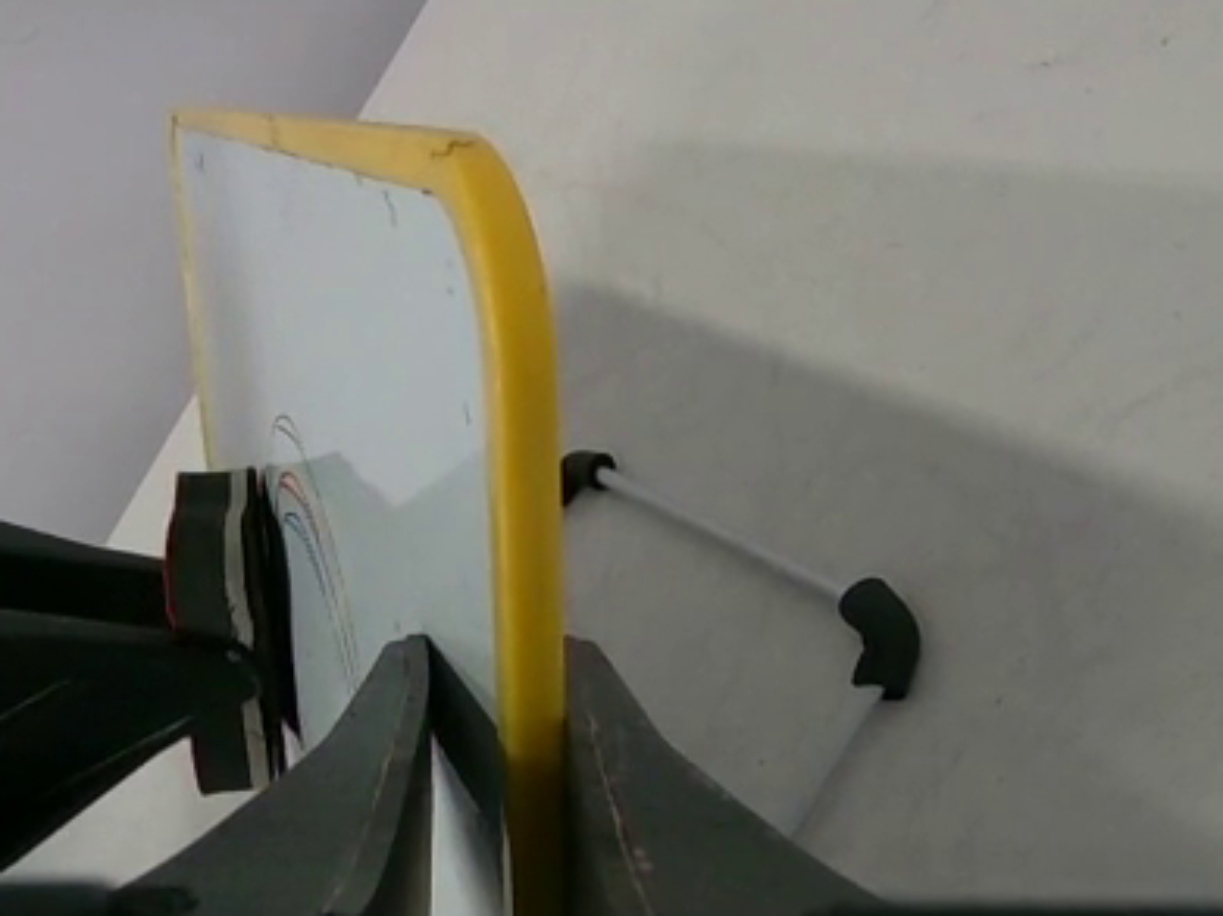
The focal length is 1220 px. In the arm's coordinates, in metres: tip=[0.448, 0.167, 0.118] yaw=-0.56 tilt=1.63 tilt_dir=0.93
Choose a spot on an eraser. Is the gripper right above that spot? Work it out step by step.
Eraser: pixel (233, 623)
Spot straight below the gripper: (498, 673)
Error right in the picture ≈ -0.097 m
Error up in the picture ≈ 0.075 m
Picture right, in the arm's axes = (cos(yaw), sin(yaw)) = (cos(-0.56), sin(-0.56)) = (0.847, -0.531)
Picture up, in the arm's axes = (-sin(yaw), cos(yaw)) = (0.531, 0.847)
Move = error right × picture right + error up × picture up = -0.097 × (0.847, -0.531) + 0.075 × (0.531, 0.847) = (-0.042, 0.115) m
New position = tip + move = (0.448, 0.167) + (-0.042, 0.115) = (0.406, 0.282) m
Length of the move = √((-0.042)² + 0.115²) = 0.122 m
Lined up (within 0.02 m)? 0.122 ≥ 0.02, so no
